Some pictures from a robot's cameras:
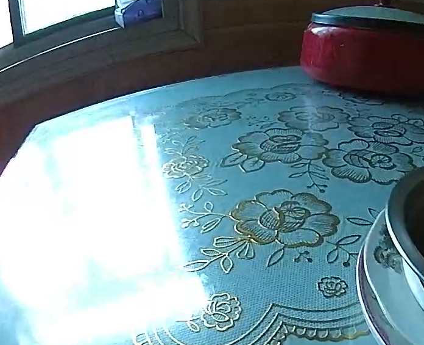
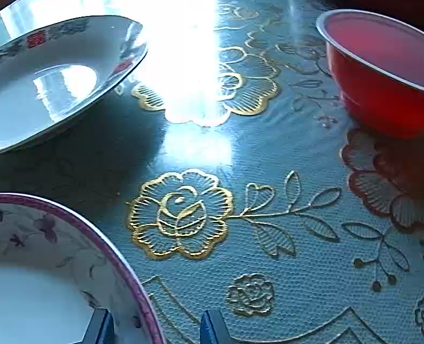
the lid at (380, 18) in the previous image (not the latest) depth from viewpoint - 59 cm.
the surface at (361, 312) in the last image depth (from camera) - 13 cm.
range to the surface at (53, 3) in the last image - 48 cm.
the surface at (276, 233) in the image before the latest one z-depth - 30 cm.
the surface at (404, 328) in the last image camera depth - 12 cm.
